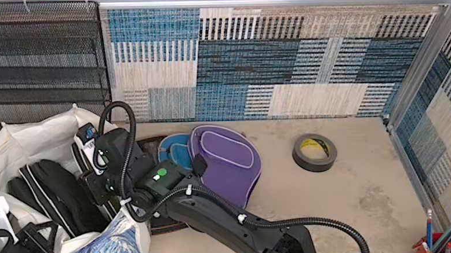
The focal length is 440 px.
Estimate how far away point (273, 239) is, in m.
0.615
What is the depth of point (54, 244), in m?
0.767
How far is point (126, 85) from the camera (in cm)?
116.6
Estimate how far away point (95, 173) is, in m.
0.824
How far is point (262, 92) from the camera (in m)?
1.203
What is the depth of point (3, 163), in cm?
89.3
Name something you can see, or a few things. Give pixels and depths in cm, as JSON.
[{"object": "black tape roll", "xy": [311, 153], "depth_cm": 115.5}, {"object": "black wire mesh shelf", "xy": [4, 59], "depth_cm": 110.0}]
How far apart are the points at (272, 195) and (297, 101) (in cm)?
31.7
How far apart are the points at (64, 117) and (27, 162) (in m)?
0.147
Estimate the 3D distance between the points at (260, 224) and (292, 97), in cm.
67.9
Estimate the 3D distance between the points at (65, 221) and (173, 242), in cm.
26.8
